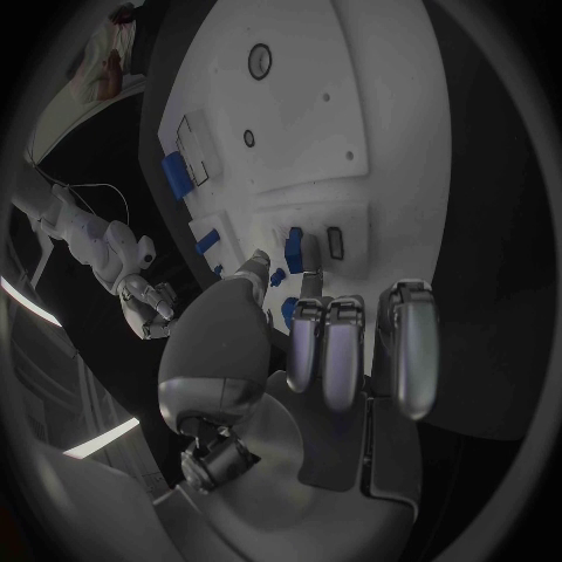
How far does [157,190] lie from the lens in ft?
1.275

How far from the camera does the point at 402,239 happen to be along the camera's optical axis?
0.090 m

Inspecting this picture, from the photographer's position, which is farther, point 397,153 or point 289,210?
point 289,210

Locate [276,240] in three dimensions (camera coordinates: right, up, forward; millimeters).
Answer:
(-7, 33, 161)

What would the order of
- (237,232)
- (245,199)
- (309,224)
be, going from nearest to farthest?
(309,224) → (245,199) → (237,232)

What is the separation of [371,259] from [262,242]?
0.387 ft

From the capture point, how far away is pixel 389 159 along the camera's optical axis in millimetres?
70

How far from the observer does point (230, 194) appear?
0.592 ft

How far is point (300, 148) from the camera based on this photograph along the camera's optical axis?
93 mm

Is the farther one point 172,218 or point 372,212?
point 172,218

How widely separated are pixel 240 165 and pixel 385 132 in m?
0.133

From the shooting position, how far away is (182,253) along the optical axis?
1.925ft

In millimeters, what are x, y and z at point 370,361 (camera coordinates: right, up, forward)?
(117, -86, 182)

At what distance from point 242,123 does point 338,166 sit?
87mm

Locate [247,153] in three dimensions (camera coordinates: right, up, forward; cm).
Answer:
(-3.2, 9.0, 12.0)

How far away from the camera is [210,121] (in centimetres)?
12.9

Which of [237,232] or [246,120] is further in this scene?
[237,232]

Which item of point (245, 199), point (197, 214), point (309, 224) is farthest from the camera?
point (197, 214)

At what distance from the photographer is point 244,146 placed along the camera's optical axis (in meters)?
0.118

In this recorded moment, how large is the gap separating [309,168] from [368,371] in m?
0.220

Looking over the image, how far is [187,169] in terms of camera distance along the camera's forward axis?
0.186 meters

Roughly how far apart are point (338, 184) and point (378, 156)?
3.3cm

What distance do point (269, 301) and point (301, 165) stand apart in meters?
0.200
